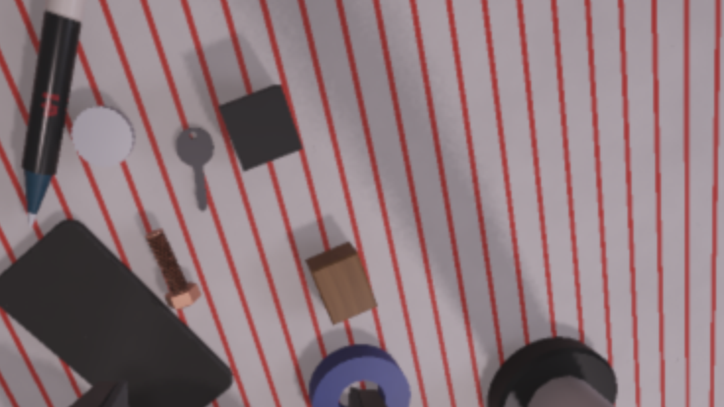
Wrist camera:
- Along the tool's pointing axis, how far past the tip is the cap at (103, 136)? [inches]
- 7.5 inches
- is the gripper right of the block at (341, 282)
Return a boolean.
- false
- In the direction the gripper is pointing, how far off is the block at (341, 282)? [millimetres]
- 197 millimetres
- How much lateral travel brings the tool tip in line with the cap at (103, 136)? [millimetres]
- left by 87 millimetres
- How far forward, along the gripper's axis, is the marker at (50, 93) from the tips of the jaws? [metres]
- 0.183 metres
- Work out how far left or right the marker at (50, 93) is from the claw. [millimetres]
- left by 109 millimetres
